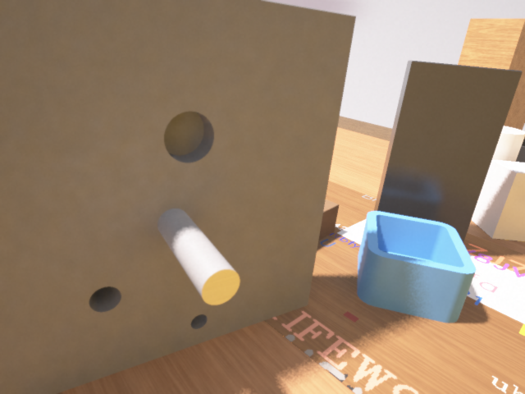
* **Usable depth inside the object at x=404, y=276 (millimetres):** 35
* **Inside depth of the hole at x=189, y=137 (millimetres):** 13
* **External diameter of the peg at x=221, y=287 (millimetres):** 16
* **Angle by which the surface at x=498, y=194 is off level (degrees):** 90
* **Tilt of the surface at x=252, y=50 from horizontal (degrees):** 90
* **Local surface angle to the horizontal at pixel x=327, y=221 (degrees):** 90
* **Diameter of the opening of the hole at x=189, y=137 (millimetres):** 24
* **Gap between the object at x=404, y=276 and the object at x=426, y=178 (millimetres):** 26
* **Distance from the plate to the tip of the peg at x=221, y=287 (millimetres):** 57
